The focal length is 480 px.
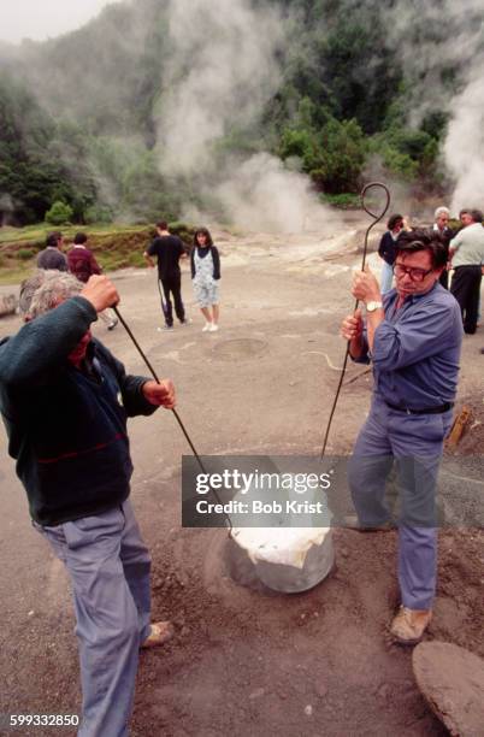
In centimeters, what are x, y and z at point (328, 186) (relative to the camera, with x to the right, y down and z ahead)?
(414, -876, 2291)

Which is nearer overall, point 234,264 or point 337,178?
point 234,264

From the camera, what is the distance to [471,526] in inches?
119

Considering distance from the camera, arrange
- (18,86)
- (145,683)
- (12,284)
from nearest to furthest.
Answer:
(145,683)
(12,284)
(18,86)

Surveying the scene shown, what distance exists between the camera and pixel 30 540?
3256 millimetres

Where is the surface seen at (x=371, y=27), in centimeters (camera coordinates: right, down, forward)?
(969, -2557, 3572)

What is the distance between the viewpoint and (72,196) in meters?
28.6

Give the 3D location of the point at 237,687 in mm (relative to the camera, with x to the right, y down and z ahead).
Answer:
(-19, 1458, 2184)

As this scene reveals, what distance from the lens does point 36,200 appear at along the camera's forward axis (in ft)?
94.4

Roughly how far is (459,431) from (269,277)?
838 cm

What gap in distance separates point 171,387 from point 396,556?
1692 mm

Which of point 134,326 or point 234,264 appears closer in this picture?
point 134,326

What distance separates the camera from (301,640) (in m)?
2.37

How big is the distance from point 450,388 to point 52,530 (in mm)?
1797

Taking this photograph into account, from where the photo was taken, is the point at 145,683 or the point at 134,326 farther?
the point at 134,326

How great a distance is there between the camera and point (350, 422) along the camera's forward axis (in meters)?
4.40

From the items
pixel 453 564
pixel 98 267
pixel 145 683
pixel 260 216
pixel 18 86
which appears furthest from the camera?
pixel 18 86

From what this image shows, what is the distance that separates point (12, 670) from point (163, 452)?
2065 millimetres

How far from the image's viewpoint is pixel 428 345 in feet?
6.75

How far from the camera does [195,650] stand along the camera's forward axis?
7.73ft

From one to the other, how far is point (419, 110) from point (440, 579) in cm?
3217

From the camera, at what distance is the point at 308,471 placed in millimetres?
3547

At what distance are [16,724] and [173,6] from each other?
59.8 metres
